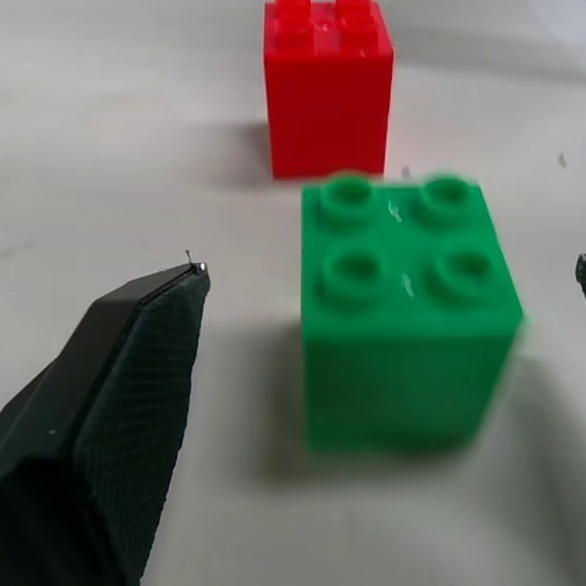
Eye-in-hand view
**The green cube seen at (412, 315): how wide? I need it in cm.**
Probably around 3.1 centimetres.

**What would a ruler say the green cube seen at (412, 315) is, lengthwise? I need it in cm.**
Roughly 4.7 centimetres at its longest.

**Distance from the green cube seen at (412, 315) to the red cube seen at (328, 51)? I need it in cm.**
About 7.7 centimetres.

